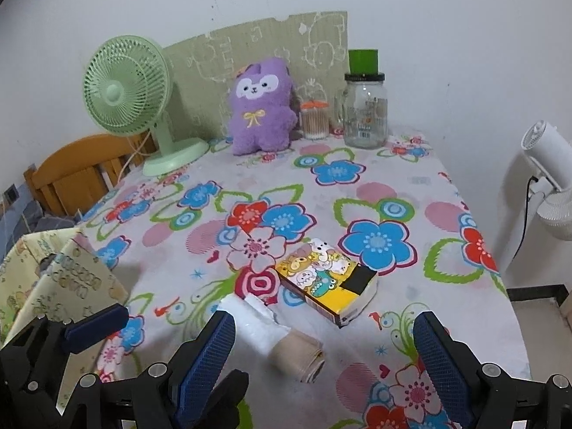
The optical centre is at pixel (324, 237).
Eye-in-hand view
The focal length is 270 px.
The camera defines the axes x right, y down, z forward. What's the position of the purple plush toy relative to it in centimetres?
(-11.8, -22.9, 46.4)
